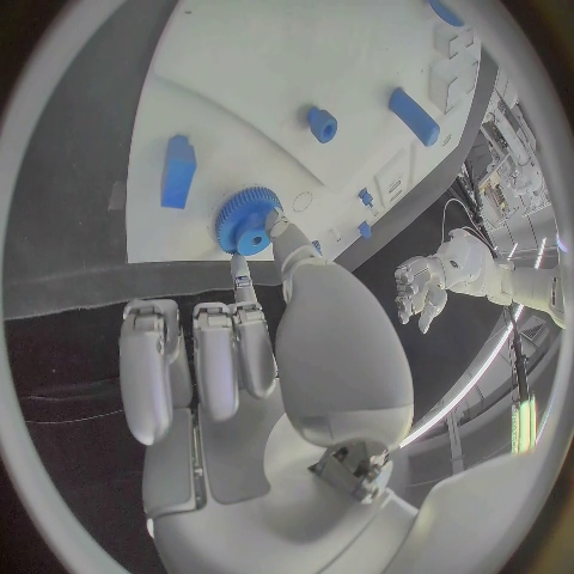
Of the two, the spot at 360,246 and the gear @ 248,221, which one is farther back?
the spot at 360,246
Of the two, the spot at 388,158 and the spot at 342,175, which one is farther back?
the spot at 388,158
Of the two, the spot at 211,239 and the spot at 329,133, which one is farther back?
the spot at 211,239
What distance separates the spot at 153,195 from the camera?
74 millimetres
I'm wondering how far the spot at 388,158 is from the gear @ 248,221.
174 millimetres
If I'm looking through this camera, how far away is the spot at 207,189?
92 millimetres
